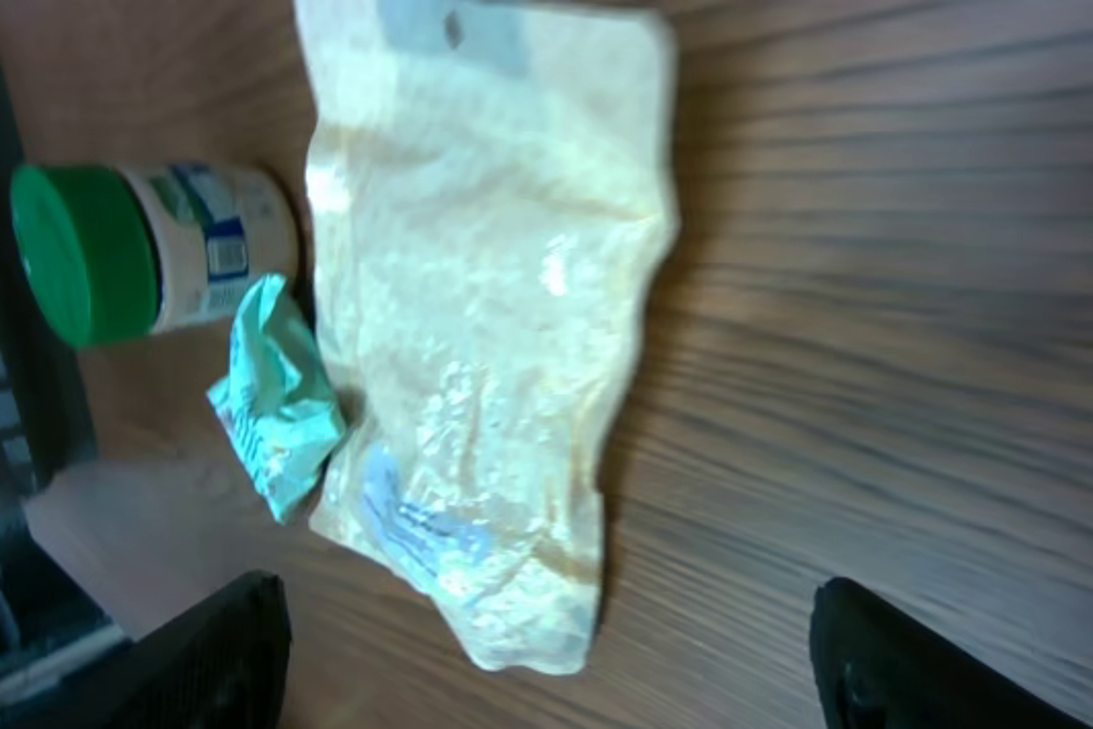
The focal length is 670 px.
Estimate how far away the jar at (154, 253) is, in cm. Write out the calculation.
Real size ≈ 6.2 cm
Edge pixels: (154, 167), (154, 333)
Apparent size = 333 − 167 = 166 px
Distance = focal length × real size / apparent size = 670 × 6.2 / 166 = 25.0 cm
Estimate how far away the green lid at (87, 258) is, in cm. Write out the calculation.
Real size ≈ 6.1 cm
Edge pixels: (72, 167), (101, 342)
Apparent size = √((101 − 72)² + (342 − 167)²) = 177 px
Distance = focal length × real size / apparent size = 670 × 6.1 / 177 = 23.1 cm
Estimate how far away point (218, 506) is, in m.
0.42
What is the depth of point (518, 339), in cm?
19.4
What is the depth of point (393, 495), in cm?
24.4
